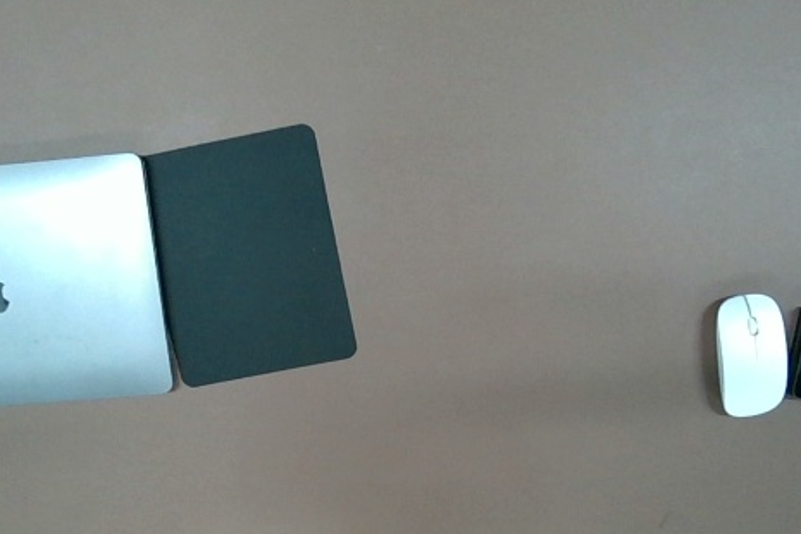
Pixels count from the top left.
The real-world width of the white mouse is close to 6.1cm.
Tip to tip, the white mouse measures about 11.0cm.
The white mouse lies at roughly 58.6cm from the camera.
